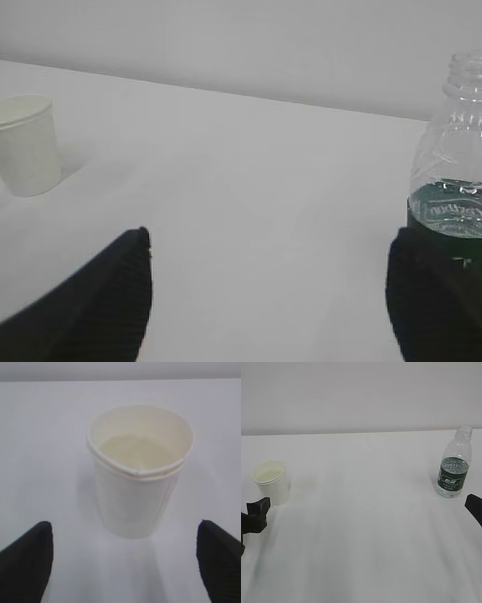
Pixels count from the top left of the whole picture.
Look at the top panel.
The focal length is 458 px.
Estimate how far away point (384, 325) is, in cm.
29.4
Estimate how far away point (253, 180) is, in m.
0.45
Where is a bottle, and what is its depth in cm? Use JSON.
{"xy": [466, 193], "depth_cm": 24.7}
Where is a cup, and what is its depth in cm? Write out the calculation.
Pixel: (17, 145)
Edges: (6, 98), (30, 196)
Size in the image = √((30 − 6)² + (196 − 98)²) = 101 px
Real size ≈ 10.1 cm
Depth = focal length × real size / size in the image = 458 × 10.1 / 101 = 45.8 cm
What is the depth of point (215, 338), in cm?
29.3
